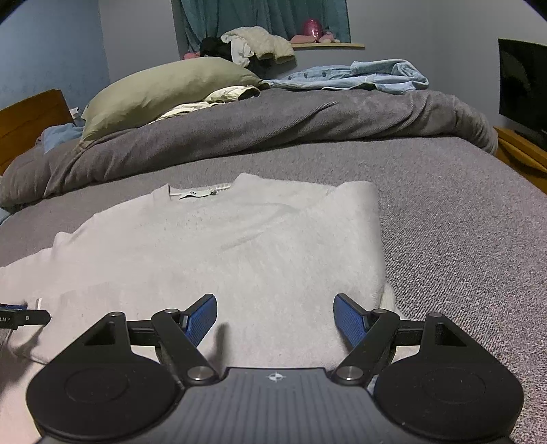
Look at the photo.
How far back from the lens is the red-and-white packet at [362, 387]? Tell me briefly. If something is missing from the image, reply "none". none
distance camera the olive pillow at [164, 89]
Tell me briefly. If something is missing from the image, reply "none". About 0.760 m from the camera.
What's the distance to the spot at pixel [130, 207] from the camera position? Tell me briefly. Looks like 0.433 m.
